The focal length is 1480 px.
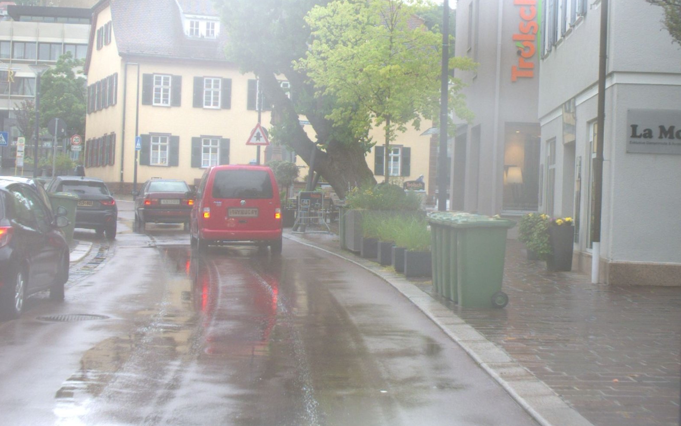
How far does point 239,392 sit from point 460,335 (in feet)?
14.4

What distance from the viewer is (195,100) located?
75.9 m

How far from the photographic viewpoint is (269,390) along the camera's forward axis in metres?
10.7

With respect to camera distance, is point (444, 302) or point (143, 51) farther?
point (143, 51)

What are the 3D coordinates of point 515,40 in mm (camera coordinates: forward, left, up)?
(38205, -4520, 4412)

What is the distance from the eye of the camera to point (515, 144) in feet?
125

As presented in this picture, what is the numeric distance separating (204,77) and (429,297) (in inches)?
2287

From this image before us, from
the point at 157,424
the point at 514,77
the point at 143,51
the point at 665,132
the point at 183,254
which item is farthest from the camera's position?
the point at 143,51

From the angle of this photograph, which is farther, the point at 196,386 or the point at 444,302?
the point at 444,302

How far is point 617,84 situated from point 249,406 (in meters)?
13.1

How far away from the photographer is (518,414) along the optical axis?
9.91 m

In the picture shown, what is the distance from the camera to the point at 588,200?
28453 millimetres

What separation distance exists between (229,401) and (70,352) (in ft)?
9.74

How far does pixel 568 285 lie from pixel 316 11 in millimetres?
17026

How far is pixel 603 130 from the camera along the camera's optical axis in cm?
2486

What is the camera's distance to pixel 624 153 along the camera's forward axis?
21.7m

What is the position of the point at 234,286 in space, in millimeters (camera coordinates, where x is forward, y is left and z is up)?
(29673, 2135, -1457)

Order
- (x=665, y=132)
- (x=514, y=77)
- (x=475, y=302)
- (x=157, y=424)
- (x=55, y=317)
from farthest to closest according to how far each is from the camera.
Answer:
(x=514, y=77) > (x=665, y=132) > (x=475, y=302) > (x=55, y=317) > (x=157, y=424)

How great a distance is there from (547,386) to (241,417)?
2513 millimetres

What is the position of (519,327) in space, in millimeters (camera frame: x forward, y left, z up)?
(15335, -1854, -1171)

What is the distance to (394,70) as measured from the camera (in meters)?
29.5

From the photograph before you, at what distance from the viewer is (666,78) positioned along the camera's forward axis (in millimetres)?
21320

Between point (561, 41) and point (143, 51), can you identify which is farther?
point (143, 51)
